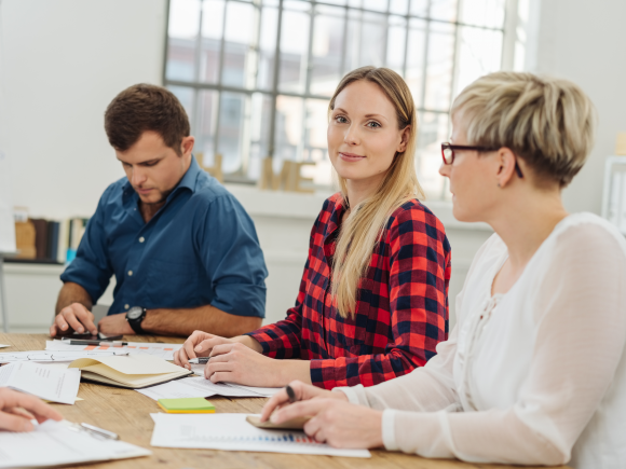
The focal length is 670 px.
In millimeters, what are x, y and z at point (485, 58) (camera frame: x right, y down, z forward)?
(1358, -1388, 5305)

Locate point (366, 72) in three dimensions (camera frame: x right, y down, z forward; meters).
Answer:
(0.13, -0.39, 1.61)

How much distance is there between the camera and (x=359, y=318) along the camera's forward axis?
58.9 inches

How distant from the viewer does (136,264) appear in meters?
2.15

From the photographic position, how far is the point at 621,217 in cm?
457

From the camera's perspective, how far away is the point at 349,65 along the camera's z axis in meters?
4.96

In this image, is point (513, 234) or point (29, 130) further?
point (29, 130)

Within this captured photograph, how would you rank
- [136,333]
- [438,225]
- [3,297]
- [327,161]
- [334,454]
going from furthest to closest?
[327,161]
[3,297]
[136,333]
[438,225]
[334,454]

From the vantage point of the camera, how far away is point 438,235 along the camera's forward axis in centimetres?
142

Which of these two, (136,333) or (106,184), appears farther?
(106,184)

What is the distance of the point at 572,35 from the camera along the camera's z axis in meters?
5.05

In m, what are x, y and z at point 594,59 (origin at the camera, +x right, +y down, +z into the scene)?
(2.13, -1.32, 5.10)

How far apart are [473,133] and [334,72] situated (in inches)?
158

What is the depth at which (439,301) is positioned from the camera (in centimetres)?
134

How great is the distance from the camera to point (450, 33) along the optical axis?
5219 mm

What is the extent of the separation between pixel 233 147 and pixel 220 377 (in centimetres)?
357

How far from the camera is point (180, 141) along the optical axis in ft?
6.98

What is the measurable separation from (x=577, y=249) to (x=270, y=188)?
3765mm

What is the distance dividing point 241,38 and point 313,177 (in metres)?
1.10

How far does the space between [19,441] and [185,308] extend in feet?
3.47

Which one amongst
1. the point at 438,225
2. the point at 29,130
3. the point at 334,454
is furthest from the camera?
the point at 29,130

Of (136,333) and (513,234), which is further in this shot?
(136,333)

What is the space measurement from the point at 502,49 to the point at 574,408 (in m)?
4.87
